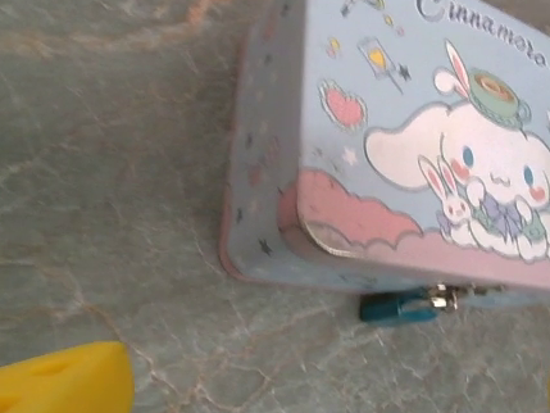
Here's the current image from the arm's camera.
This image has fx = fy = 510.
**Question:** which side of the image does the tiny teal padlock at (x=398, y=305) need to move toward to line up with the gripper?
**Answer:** Left

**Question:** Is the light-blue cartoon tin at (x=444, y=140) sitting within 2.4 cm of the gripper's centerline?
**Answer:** No

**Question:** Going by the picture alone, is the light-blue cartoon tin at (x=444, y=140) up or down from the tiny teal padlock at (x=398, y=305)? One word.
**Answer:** Up

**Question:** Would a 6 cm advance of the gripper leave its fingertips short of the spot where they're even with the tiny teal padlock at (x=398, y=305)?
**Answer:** Yes

